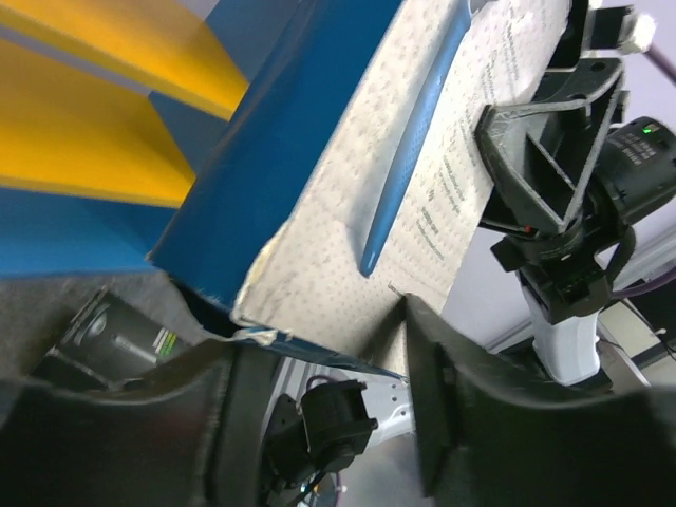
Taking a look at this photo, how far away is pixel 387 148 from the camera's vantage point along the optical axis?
104 mm

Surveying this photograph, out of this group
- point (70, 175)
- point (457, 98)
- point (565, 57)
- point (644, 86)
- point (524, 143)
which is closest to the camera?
point (457, 98)

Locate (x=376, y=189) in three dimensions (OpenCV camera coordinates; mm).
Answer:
(8, -17, 106)

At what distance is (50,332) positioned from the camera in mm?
416

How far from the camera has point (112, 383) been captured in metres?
0.38

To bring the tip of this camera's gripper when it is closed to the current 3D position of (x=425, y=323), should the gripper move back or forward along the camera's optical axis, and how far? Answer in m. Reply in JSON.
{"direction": "back", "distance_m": 0.043}

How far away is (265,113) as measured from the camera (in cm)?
8.8

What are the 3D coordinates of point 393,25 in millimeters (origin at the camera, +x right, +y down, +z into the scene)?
(11, -53, 95)

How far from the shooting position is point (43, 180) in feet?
1.13

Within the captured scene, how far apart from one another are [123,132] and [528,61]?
452mm

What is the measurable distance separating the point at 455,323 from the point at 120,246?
57.2 cm

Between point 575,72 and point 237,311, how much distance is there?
22.5 centimetres

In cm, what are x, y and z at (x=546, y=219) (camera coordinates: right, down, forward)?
(9.4, -1.7, 19.2)

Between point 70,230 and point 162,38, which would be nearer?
point 162,38

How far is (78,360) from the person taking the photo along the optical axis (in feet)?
1.20

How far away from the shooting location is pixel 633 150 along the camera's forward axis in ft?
0.90

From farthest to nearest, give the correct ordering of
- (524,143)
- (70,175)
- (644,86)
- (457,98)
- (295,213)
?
(644,86) > (70,175) > (524,143) > (457,98) > (295,213)

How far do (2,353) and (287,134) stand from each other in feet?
1.41

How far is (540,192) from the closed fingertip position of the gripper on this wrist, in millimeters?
124

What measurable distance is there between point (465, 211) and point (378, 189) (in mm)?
70

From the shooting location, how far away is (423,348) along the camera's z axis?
0.314ft

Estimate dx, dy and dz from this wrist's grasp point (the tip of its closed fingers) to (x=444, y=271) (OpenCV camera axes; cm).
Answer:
(4.0, -1.2, 1.1)

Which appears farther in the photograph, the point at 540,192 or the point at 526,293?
the point at 526,293

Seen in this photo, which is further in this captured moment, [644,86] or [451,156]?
[644,86]

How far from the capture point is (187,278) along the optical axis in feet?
0.26

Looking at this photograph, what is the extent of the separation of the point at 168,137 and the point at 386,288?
0.51m

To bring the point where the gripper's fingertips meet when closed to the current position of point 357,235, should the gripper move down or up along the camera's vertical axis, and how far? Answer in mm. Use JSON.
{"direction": "up", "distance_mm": 24}
